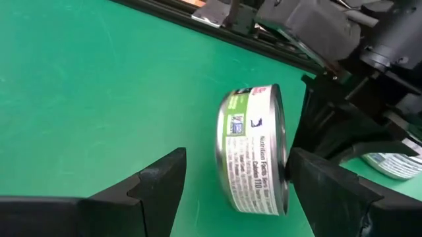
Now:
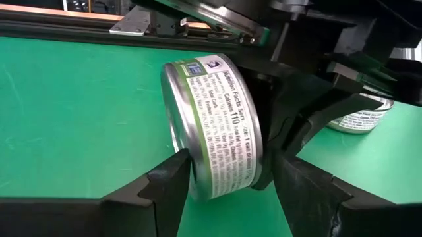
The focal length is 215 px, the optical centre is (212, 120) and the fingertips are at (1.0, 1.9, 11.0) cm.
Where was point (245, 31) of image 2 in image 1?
[330, 68]
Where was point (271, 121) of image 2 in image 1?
[322, 140]
